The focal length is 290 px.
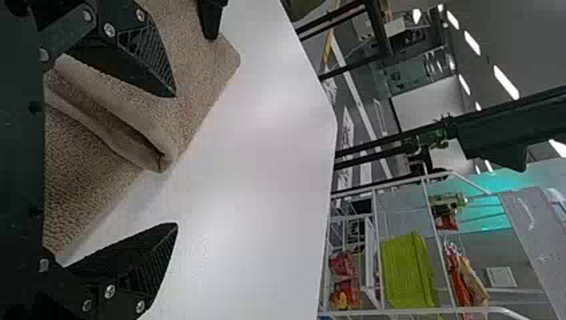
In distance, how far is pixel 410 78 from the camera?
838.0cm

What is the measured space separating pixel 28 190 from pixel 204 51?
0.240 metres

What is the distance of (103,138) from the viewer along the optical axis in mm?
184

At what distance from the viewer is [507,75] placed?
5687 mm

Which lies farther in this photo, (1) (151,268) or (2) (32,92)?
(1) (151,268)

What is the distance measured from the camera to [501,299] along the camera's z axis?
1614mm

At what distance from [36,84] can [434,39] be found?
9.657m

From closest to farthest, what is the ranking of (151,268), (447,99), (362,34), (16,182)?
(16,182) < (151,268) < (362,34) < (447,99)

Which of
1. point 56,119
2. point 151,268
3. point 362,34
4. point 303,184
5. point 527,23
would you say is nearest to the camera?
point 151,268

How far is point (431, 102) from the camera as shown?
26.392 feet

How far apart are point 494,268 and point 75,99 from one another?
2207 mm

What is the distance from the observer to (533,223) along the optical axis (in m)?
1.404

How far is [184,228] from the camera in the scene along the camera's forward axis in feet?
0.759

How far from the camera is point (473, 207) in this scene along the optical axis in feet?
6.146

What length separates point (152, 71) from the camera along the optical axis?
5.78 inches

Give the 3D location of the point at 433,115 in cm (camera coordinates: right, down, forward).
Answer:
(407.1, -121.5, 805.9)

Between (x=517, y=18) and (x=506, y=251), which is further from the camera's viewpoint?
(x=517, y=18)

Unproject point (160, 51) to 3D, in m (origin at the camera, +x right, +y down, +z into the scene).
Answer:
(-0.067, -0.057, 0.152)

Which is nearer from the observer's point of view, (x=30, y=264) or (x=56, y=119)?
(x=30, y=264)

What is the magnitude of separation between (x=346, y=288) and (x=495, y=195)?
0.973 meters

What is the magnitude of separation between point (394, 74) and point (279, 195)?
9159 mm

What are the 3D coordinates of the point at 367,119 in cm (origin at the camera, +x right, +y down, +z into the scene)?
(172.2, -84.7, 621.3)

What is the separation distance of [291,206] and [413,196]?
1.934m
